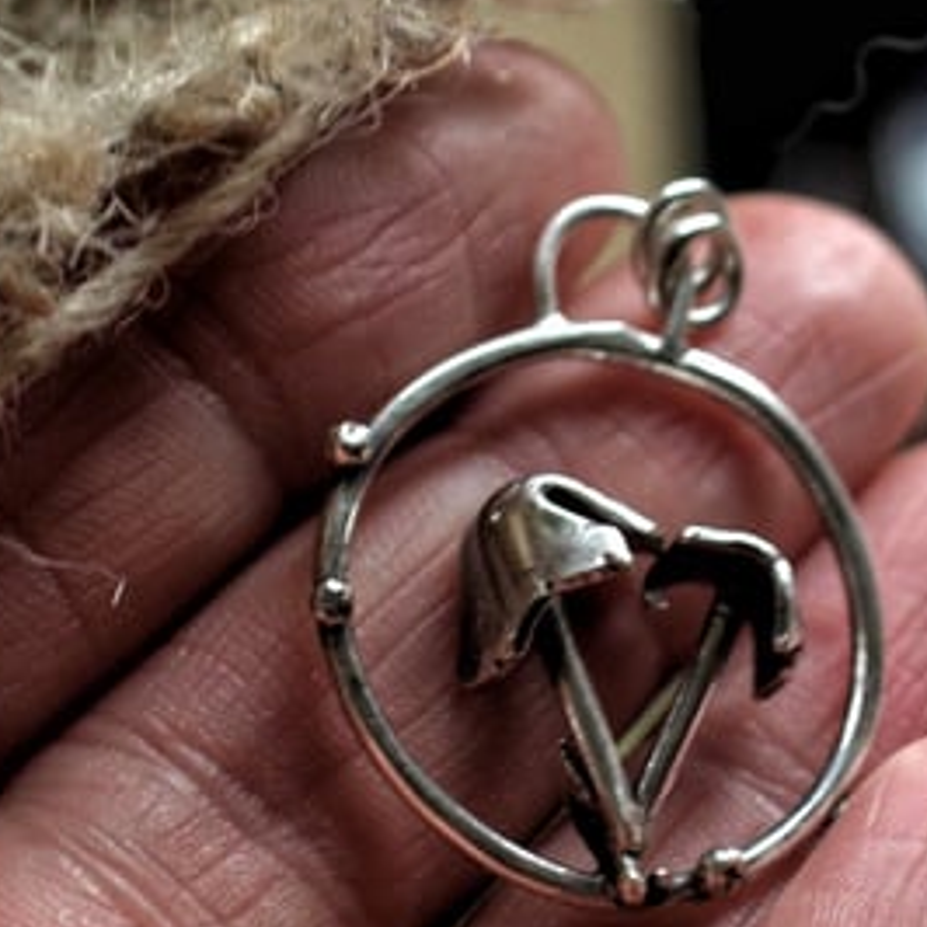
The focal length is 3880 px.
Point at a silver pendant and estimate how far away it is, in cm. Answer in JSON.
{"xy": [608, 548], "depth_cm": 22.4}
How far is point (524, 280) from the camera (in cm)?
24.0
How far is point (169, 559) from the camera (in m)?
0.229
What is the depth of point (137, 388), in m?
0.229
